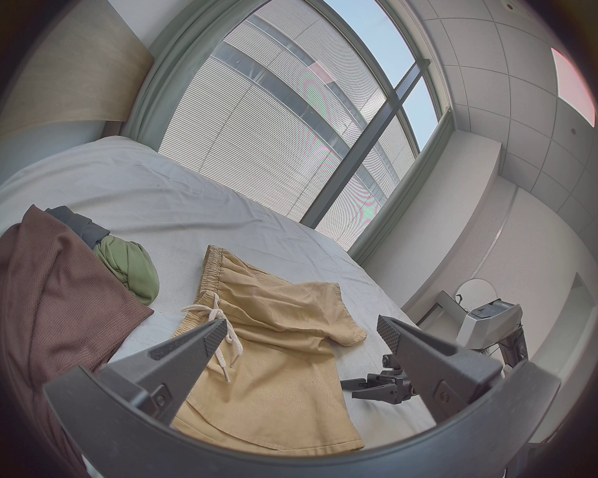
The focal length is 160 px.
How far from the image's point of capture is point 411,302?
1.84 metres

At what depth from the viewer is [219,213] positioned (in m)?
0.57

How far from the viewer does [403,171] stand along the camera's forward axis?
5.827 feet

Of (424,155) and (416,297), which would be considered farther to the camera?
(416,297)

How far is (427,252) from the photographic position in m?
1.62

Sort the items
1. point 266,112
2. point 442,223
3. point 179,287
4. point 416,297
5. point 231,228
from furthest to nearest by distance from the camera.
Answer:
point 416,297
point 442,223
point 266,112
point 231,228
point 179,287

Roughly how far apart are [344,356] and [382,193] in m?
1.90

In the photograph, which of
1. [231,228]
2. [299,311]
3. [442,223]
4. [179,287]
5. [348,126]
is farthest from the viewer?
[442,223]

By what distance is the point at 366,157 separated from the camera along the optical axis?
4.700 feet

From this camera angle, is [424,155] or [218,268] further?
[424,155]

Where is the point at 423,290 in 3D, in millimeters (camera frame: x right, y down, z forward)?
(1691, 693, 1804)

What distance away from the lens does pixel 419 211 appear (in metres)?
1.82

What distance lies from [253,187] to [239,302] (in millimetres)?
1108

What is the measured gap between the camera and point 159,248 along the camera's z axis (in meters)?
0.27

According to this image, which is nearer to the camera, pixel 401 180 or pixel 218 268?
pixel 218 268

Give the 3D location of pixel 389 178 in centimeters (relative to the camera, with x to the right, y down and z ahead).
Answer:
(108.3, -73.3, 171.2)

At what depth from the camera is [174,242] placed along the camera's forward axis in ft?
1.02

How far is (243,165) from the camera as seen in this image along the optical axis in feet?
3.53

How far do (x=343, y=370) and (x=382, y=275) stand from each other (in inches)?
75.11

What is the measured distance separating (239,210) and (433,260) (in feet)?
6.78

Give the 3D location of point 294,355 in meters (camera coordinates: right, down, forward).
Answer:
(-0.008, 0.209, 0.253)

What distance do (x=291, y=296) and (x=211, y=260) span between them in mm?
185

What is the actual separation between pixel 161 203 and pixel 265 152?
0.92 m
